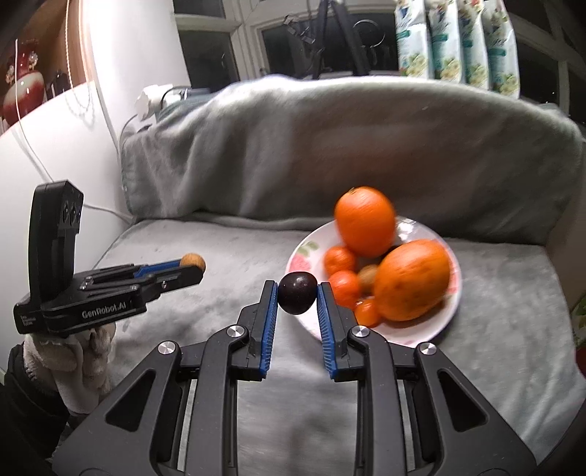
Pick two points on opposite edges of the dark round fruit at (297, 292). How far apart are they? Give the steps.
True size ≈ 2.5 cm
Opposite edges: (297, 271), (297, 315)
Size in pixels = 315 − 271 = 44 px
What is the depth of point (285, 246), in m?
0.30
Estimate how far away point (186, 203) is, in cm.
36.4
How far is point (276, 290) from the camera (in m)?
0.12
